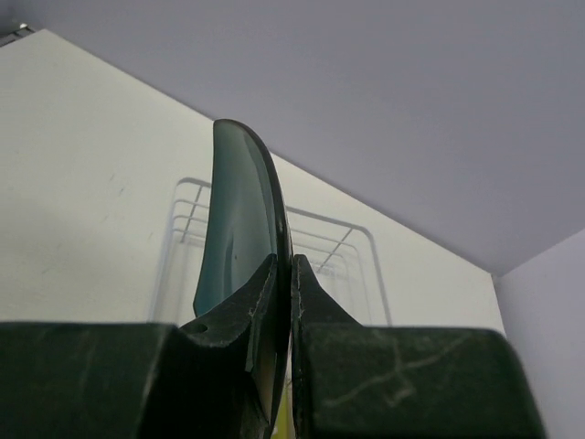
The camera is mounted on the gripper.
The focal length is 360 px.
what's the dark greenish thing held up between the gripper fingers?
a plate, seen nearly edge-on
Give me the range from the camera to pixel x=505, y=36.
about 54.4 centimeters
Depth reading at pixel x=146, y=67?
about 68.4 centimeters
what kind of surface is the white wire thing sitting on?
a plain, pale tabletop
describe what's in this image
A black gripper holds a dark teal plate up on its edge in front of a white wire rack on a pale tabletop.
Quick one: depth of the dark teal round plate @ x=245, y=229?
about 19.6 centimeters
